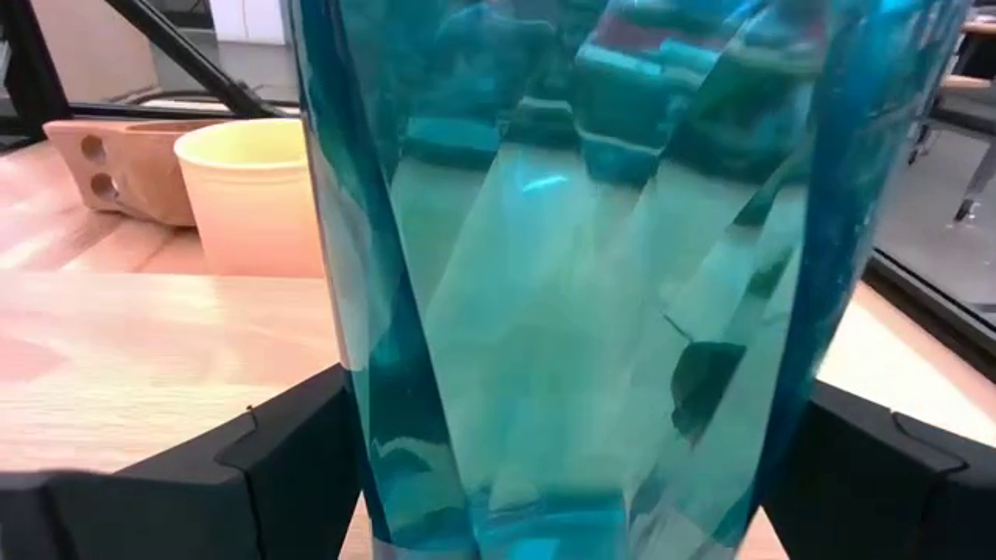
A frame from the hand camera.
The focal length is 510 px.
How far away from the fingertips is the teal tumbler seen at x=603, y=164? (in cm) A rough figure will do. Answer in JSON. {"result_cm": 6}
